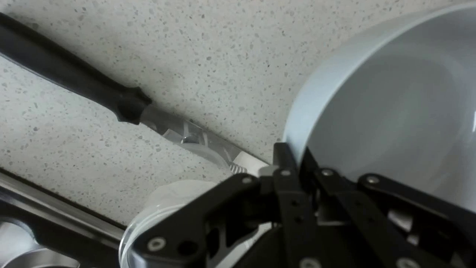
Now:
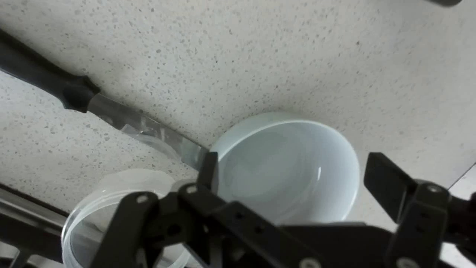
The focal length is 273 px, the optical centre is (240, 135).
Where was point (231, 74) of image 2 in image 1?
[283, 78]
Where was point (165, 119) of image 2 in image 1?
[216, 128]
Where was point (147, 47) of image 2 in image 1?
[197, 55]
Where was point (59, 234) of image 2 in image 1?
[116, 247]
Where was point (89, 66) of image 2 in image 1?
[140, 77]
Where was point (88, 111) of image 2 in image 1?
[140, 122]
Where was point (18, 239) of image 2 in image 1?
[77, 251]
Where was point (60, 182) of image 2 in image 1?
[114, 194]
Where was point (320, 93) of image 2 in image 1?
hidden
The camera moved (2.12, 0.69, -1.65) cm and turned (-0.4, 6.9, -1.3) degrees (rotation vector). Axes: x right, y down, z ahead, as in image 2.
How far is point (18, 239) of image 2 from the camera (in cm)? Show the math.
In image 1: (77, 251)
Lens distortion: small
Corrected for the turn = (77, 251) rotated by (0.4, -6.9, 1.3) degrees = (26, 254)
Disparity in y = 254 - 239 = 15 px
Pixels from centre = 254 - 135 = 119 px
Depth = (focal length · move down - pixels from centre · move ahead) / disparity = (273 · 0.69 - 119 · (-1.65)) / 15 = (188.37 - (-196.35)) / 15 = 384.72 / 15 = 25.6 cm
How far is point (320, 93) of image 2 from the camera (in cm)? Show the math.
In image 1: hidden, so can't triangulate
Depth by eye ≈ 32.5 cm
